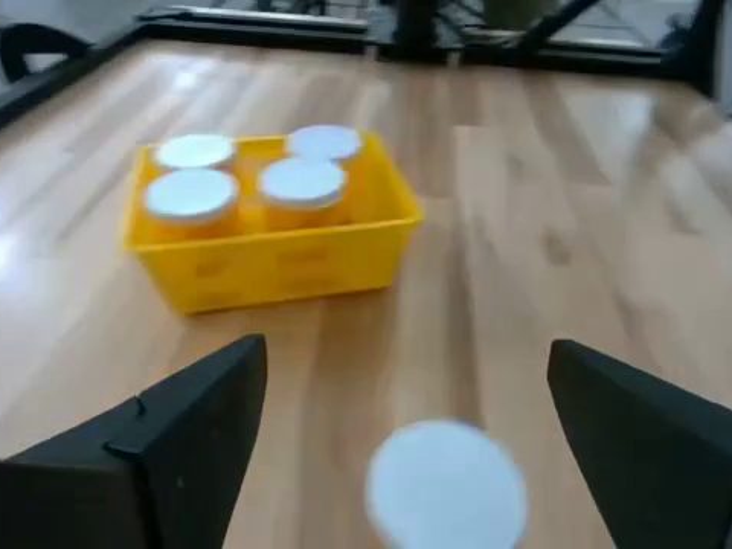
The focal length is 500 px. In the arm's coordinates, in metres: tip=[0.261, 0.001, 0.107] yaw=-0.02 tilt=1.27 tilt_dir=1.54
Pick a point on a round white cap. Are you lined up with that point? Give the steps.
Round white cap: at (317, 142)
Spot straight below the gripper: (397, 501)
Gap right in the picture ≈ -0.042 m
Gap up in the picture ≈ 0.220 m
Picture right, in the arm's axes = (cos(yaw), sin(yaw)) = (cos(-0.02), sin(-0.02)) = (1.000, -0.020)
Picture up, in the arm's axes = (-sin(yaw), cos(yaw)) = (0.020, 1.000)
Move = gap right · picture right + gap up · picture up = -0.042 · (1.000, -0.020) + 0.220 · (0.020, 1.000) = (-0.038, 0.221) m
Target = tip + move = (0.261, 0.001) + (-0.038, 0.221) = (0.223, 0.222) m
Distance to move = √((-0.038)² + 0.221²) = 0.224 m
Lined up (within 0.02 m)? 0.224 ≥ 0.02, so no
